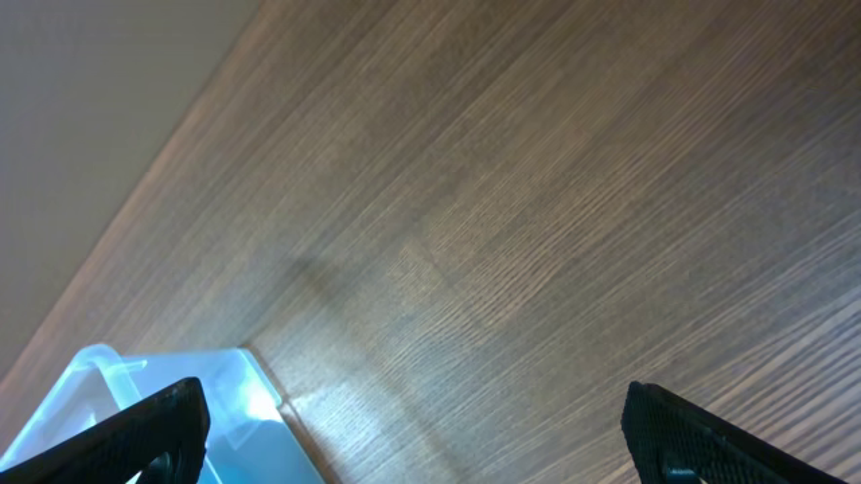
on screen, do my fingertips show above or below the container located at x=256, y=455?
above
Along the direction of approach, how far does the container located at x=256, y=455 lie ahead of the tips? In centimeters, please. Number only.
16.7
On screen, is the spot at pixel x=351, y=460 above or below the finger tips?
below
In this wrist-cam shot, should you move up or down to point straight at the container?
down
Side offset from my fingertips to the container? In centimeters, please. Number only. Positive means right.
-13.5
